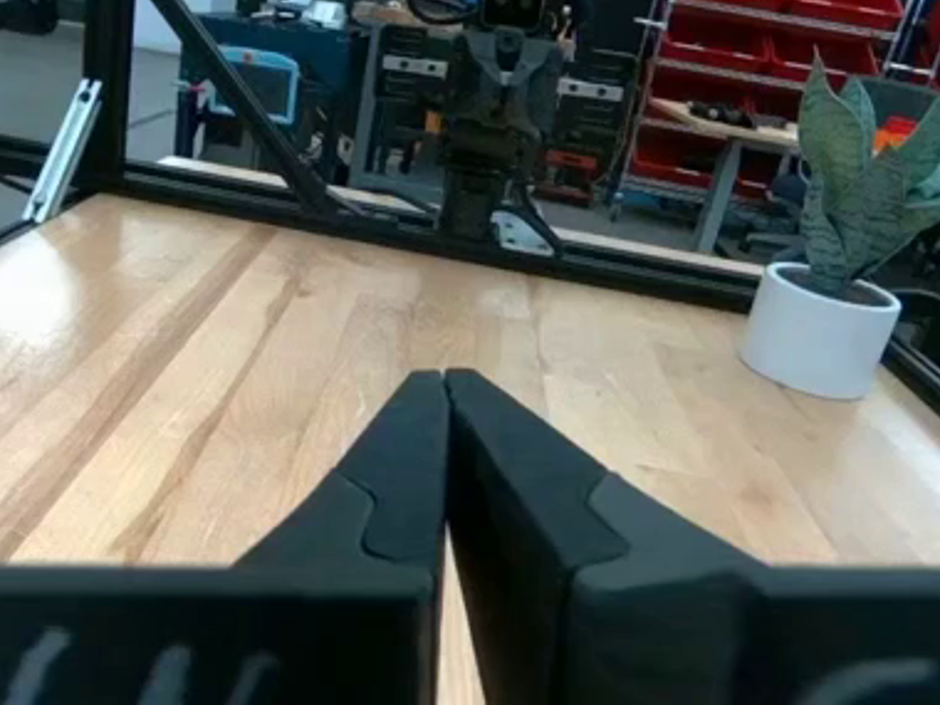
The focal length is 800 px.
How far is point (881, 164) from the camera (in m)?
0.54
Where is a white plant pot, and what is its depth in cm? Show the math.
Location: (815, 337)
Opposite edges: (799, 390), (829, 298)
Size in pixels = √((829 − 799)² + (390 − 298)²) = 97 px
Physical size ≈ 7.1 cm
Depth = focal length × physical size ÷ size in pixels = 800 × 7.1 ÷ 97 = 58.6 cm
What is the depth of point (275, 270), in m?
0.65
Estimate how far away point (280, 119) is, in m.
2.63
